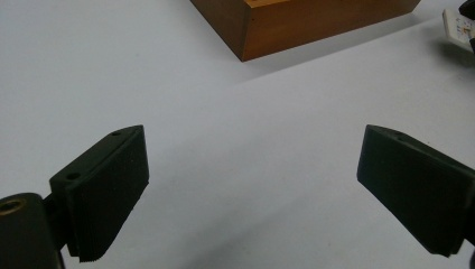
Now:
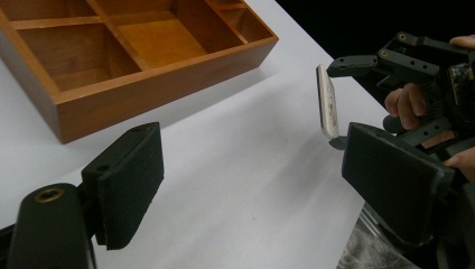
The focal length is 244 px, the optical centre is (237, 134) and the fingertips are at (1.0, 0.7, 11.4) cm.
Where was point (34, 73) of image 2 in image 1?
out of view
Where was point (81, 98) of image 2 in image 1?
[268, 5]
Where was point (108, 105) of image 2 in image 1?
[281, 24]
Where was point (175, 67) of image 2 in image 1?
out of view
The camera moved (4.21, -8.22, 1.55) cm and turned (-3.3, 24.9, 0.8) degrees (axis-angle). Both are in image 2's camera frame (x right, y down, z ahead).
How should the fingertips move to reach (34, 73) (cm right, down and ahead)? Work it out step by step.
In image 1: out of view, so can't triangulate
Estimated depth: about 14.3 cm
Right of the camera: about -12.1 cm
Down from the camera: about -3.6 cm
Offset = (right, down, depth) - fingertips = (-12.1, -3.6, 14.3) - (1.0, 0.7, 11.4) = (-13.1, -4.3, 2.9) cm
Would the fingertips close on that exact spot? no
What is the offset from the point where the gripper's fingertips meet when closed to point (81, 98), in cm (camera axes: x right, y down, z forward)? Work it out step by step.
In image 1: (268, 5)
Lens distortion: small
Corrected for the turn = (268, 5) rotated by (3.3, -24.9, -0.8) degrees = (156, -20)
Parallax in y = -20 - 98 = -118 px
Pixels from centre = -20 - 134 = -154 px
Depth = (focal length * move down - pixels from centre * move ahead) / parallax = (244 * (-8.22) - (-154) * 1.55) / (-118) = (-2005.68 - (-238.7)) / (-118) = -1766.98 / (-118) = 15.0 cm
Right of the camera = (x - centre x) * depth / focal length = (81 - 237) * 15.0 / 244 = -9.6 cm
Down from the camera = (y - centre y) * depth / focal length = (98 - 134) * 15.0 / 244 = -2.2 cm
Offset = (right, down, depth) - fingertips = (-9.6, -2.2, 15.0) - (1.0, 0.7, 11.4) = (-10.6, -2.9, 3.6) cm
Would the fingertips close on that exact spot? no
